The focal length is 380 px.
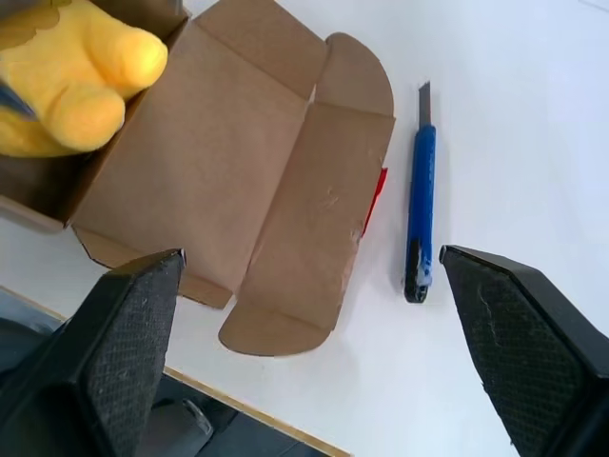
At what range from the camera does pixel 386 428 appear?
0.190 m

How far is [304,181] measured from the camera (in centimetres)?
23.4

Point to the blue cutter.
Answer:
(419, 208)

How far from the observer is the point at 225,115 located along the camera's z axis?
0.730 feet

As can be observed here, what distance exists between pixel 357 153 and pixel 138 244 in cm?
14.2

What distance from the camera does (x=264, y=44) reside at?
0.240 meters

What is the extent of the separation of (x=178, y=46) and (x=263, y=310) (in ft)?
0.504

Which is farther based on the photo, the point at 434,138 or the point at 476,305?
the point at 434,138

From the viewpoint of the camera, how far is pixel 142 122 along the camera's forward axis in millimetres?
187

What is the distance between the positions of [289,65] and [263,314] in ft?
0.529

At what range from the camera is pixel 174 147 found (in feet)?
0.650

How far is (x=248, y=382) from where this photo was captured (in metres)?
0.195

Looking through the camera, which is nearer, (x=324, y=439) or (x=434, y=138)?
(x=324, y=439)

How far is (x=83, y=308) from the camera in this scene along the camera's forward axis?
66 mm

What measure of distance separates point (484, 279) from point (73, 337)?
0.080 m

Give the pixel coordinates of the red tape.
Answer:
(378, 193)

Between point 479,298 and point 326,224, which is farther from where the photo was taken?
point 326,224

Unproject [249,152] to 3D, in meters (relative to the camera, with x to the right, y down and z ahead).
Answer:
(-0.030, -0.045, 0.228)

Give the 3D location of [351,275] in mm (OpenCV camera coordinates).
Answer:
(30, 28, 220)
